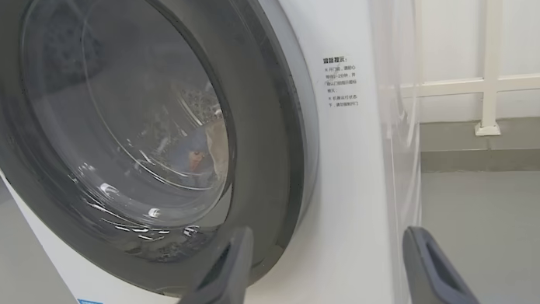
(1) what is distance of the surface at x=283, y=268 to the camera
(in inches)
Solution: About 18.0 in from the camera.
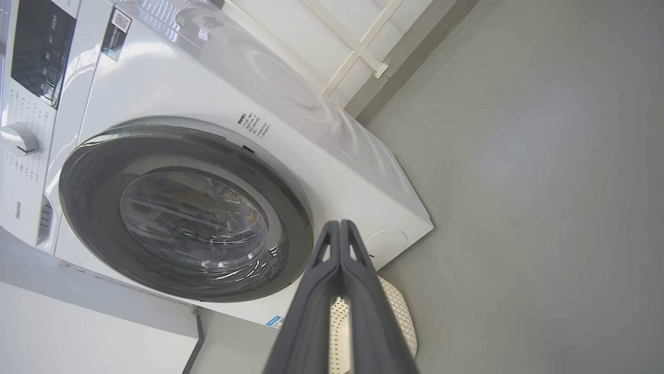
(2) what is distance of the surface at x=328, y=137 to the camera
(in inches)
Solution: About 18.4 in from the camera.
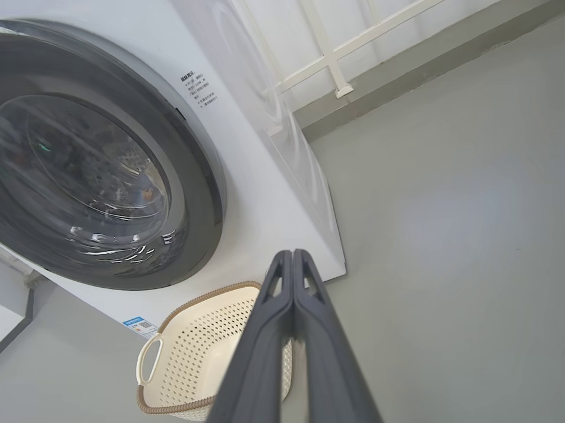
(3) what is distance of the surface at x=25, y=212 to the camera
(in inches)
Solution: About 19.7 in from the camera.
